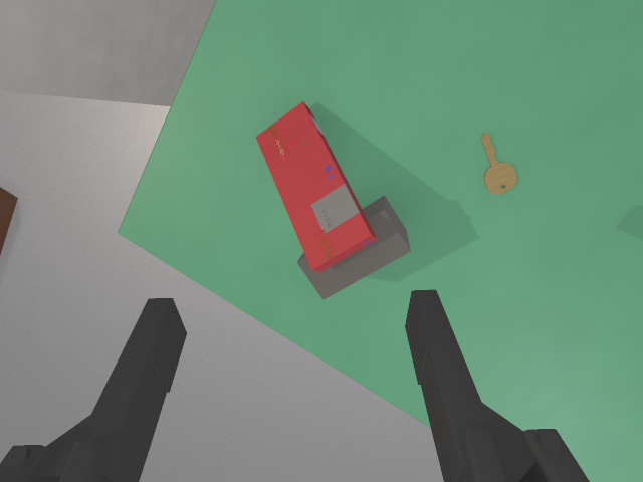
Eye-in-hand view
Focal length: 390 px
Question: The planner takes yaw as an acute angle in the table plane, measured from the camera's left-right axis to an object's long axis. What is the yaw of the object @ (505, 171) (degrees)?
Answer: ~65°

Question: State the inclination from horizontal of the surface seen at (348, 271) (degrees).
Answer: ~0°

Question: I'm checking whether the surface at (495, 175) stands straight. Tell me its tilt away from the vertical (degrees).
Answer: ~90°

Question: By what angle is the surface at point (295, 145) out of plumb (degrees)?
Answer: ~57°

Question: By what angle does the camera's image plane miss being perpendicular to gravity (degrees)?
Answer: ~19°

